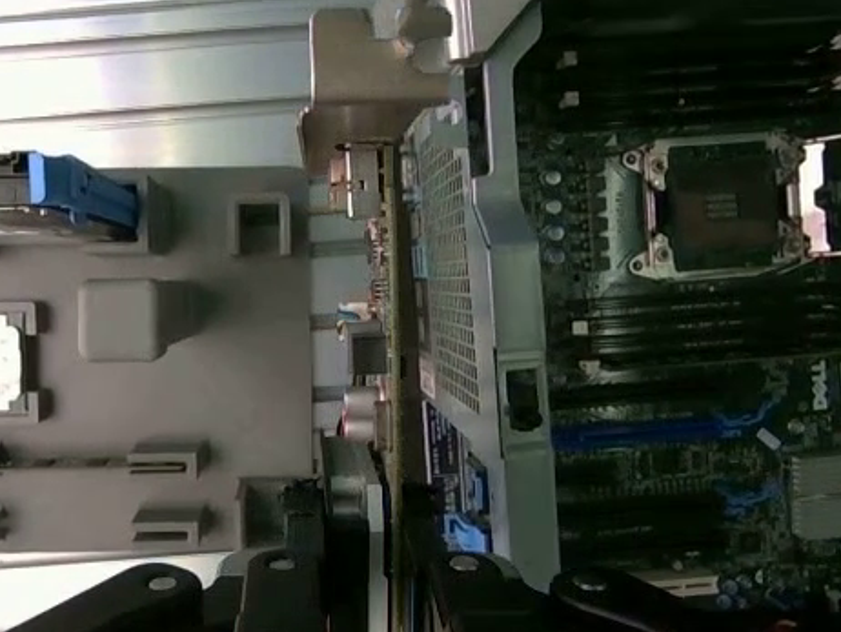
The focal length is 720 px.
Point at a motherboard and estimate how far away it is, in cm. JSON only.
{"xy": [710, 177], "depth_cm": 37.4}
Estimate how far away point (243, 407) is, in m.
0.39
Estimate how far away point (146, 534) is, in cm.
37.2
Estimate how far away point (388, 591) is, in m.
0.13
